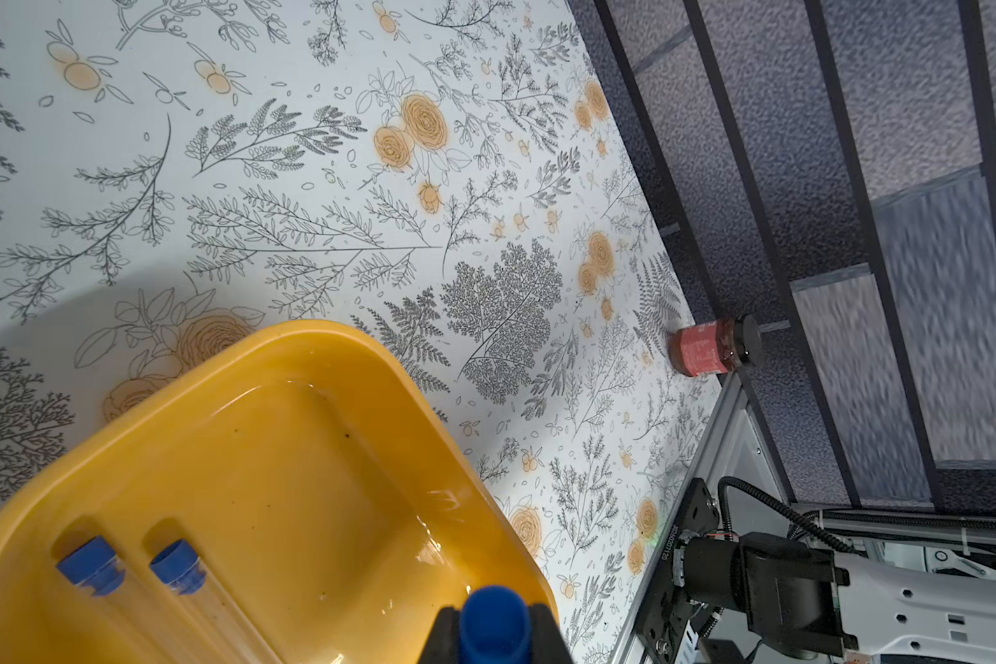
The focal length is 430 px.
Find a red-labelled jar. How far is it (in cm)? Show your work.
Position in the image: (717, 346)
Edges: (710, 322), (719, 372)
Apparent size = sqrt((719 - 710)^2 + (372 - 322)^2) = 51 px
Physical size ≈ 5.4 cm
Distance from the camera = focal length * physical size / apparent size = 430 * 5.4 / 51 = 45.5 cm
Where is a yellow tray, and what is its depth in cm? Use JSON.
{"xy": [292, 457], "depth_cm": 23.3}
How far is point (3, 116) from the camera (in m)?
0.178
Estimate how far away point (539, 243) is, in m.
0.391
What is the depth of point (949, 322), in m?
0.475
